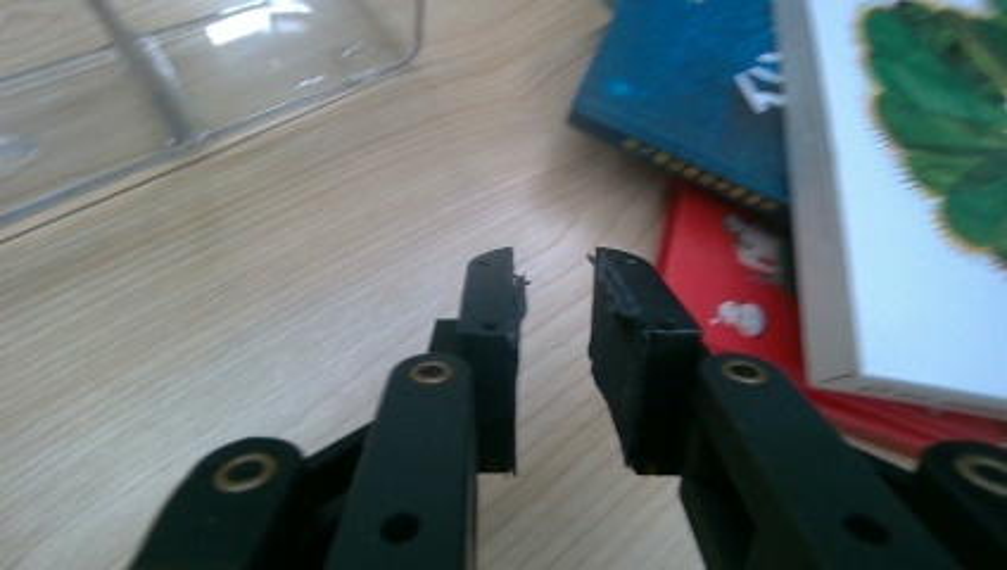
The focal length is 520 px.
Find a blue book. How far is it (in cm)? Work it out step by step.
Location: (699, 98)
Endpoints: (606, 30), (782, 118)
Size in pixels = sqrt((782 - 606)^2 + (118 - 30)^2) = 197 px
Real size ≈ 6.0 cm
Depth = focal length * real size / size in pixels = 520 * 6.0 / 197 = 15.8 cm
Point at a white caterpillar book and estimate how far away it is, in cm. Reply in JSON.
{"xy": [915, 193], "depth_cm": 13.1}
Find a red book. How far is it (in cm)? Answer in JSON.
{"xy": [739, 295], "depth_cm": 15.2}
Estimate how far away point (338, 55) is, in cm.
17.6
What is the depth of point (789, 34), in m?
0.16
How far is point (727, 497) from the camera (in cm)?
7.0
